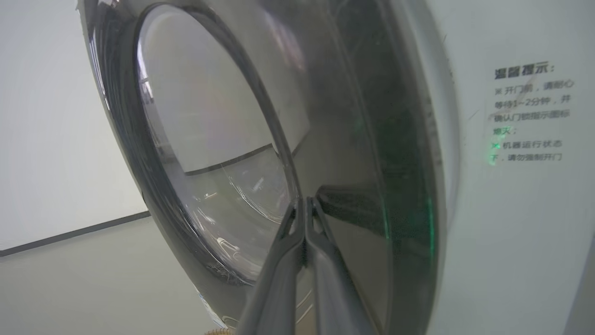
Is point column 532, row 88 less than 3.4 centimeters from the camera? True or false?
False

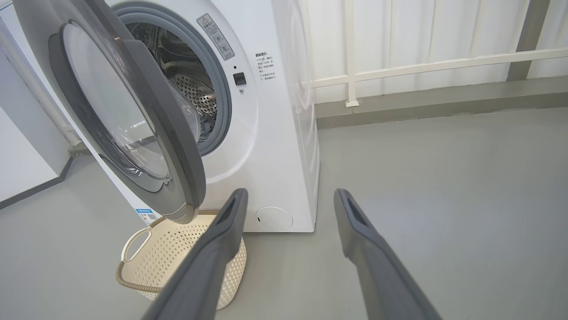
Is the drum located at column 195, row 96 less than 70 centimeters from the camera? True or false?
True

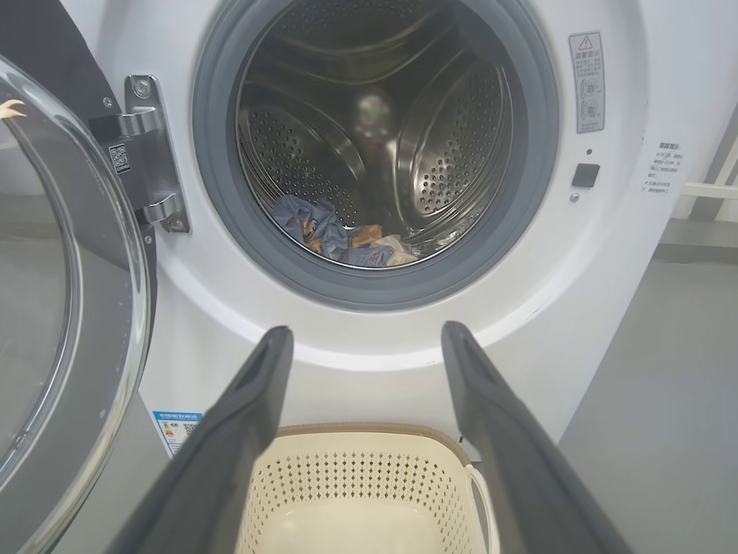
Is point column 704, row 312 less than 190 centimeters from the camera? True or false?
True

